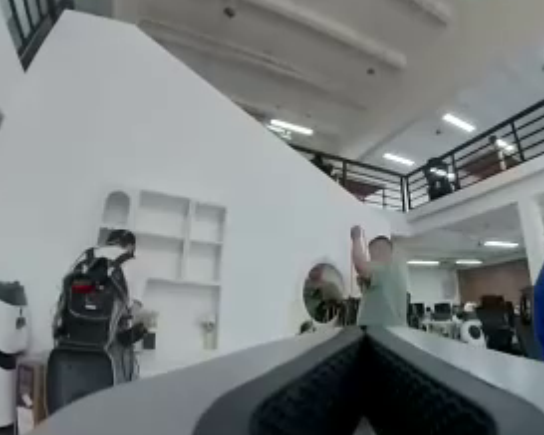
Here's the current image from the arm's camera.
Point column 142, row 164 and point column 272, row 182: which of them is farther from the lens?

point column 272, row 182

Point column 409, row 96 and point column 122, row 44: which of them is farther from the lens?

point column 409, row 96

Point column 272, row 42 and point column 529, row 222: which of them is farther from the lens?

point column 272, row 42

